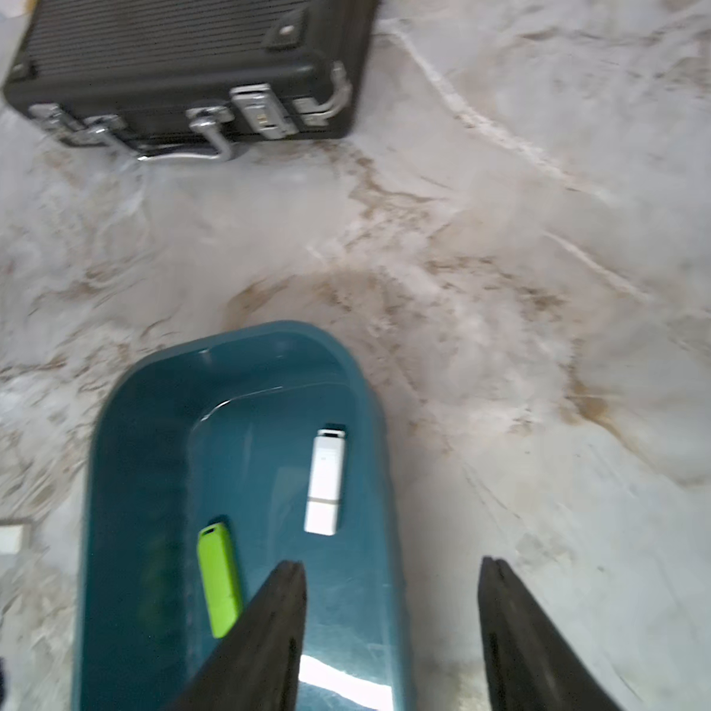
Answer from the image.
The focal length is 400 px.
[request] In a straight line, how far is the white flash drive seen at column 324, row 484 from the fingertips?
[reply] About 14.5 cm.
[request] if the hand moves 16 cm straight ahead, does it still fall short of the lime-green drive seen at column 214, row 544
(Y/N)
[reply] N.
[request] Is the lime-green drive seen at column 214, row 544 positioned to the left or right of the gripper in this frame?
[reply] Left.
